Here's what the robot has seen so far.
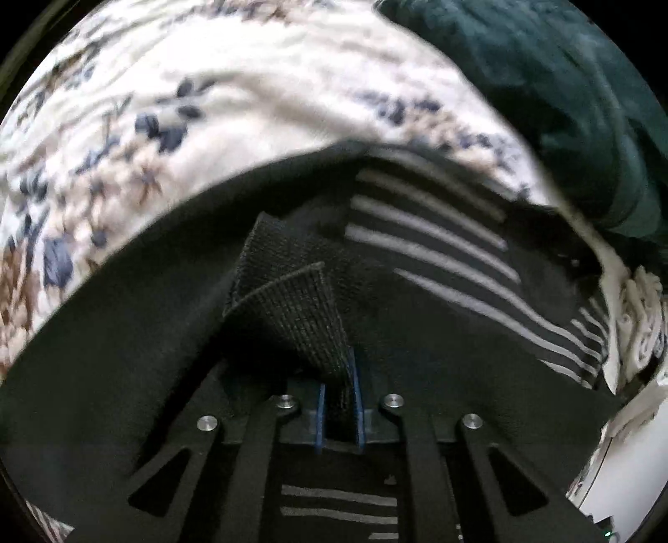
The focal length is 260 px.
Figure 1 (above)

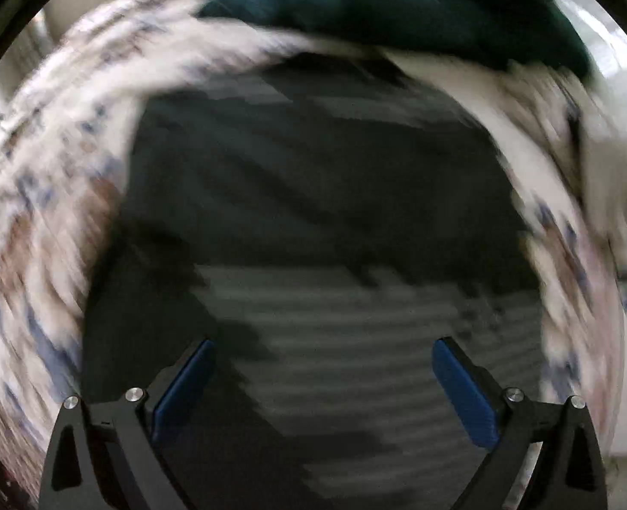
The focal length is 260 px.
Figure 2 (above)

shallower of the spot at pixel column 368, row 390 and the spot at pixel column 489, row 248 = The spot at pixel column 368, row 390
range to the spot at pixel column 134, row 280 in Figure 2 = 20 cm
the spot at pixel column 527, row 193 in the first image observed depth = 18 cm
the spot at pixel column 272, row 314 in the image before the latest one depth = 9 cm
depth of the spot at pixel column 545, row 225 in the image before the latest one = 18 cm
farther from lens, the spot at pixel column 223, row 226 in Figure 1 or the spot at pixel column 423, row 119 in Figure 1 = The spot at pixel column 423, row 119 in Figure 1
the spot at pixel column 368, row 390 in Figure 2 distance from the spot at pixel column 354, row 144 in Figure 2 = 24 cm
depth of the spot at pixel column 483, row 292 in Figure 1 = 16 cm
